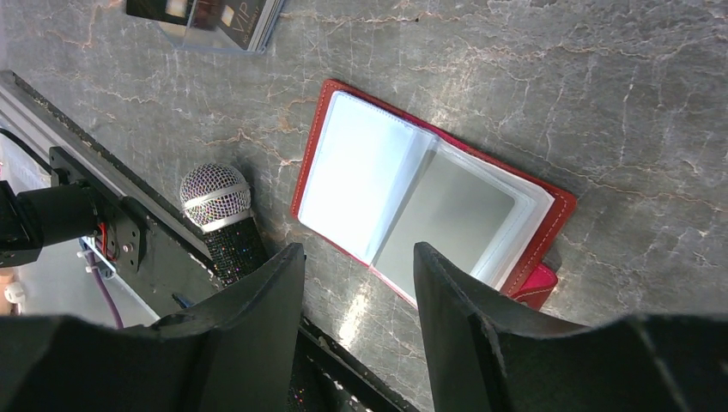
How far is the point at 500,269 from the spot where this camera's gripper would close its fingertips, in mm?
84

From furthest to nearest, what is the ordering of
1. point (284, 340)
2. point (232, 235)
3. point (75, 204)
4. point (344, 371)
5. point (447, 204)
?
point (75, 204) → point (344, 371) → point (232, 235) → point (447, 204) → point (284, 340)

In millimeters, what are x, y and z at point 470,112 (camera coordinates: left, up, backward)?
(-57, 50, -195)

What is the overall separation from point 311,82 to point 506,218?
149 mm

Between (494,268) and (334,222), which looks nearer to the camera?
(494,268)

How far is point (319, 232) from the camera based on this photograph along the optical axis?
10.08 inches

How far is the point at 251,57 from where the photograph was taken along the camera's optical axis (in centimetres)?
26.5

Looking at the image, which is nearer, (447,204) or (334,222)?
(447,204)

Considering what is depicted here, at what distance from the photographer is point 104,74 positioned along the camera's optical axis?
37.6 centimetres

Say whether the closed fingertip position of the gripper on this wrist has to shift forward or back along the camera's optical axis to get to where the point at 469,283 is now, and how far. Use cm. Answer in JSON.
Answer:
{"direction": "back", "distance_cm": 5.0}

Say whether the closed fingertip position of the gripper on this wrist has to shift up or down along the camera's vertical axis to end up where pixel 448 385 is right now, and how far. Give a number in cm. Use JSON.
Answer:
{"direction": "down", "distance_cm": 2.8}

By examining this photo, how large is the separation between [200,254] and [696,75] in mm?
379

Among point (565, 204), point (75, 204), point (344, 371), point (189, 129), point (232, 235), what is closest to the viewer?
point (565, 204)

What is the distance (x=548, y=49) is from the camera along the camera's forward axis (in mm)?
170

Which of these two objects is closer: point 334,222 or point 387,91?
point 387,91

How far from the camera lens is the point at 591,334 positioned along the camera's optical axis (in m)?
0.040

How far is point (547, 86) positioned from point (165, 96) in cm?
30.9

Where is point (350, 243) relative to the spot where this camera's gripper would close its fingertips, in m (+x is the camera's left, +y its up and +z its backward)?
(0.006, -0.007, -0.096)

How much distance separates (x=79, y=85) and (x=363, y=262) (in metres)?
0.395

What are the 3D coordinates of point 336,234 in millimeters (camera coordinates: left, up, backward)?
(17, -18, -249)

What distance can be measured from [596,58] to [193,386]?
19.0cm

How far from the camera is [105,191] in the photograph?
416mm

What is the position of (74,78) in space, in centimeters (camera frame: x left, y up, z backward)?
(32.2, 14.4, -41.0)

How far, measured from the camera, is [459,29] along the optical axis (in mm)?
188

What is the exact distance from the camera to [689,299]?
16.4 centimetres

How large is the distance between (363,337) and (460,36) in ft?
0.683

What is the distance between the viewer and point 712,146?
0.487 ft
